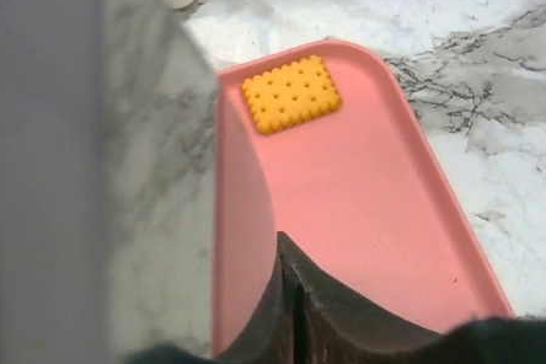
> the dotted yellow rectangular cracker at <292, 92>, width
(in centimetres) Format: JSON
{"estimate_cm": 4.7}
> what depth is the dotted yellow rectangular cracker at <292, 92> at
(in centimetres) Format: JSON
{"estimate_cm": 25.6}
